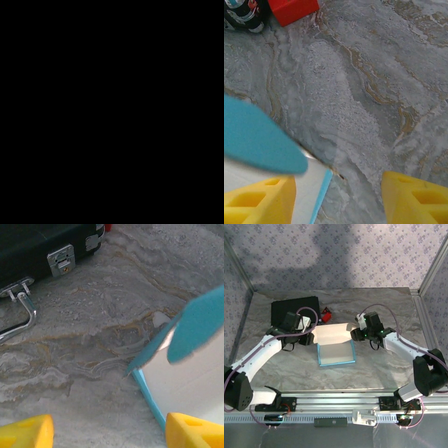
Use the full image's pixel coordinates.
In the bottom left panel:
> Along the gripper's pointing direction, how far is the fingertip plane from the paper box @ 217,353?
0.145 m
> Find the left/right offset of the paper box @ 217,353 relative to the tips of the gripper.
0.129 m right
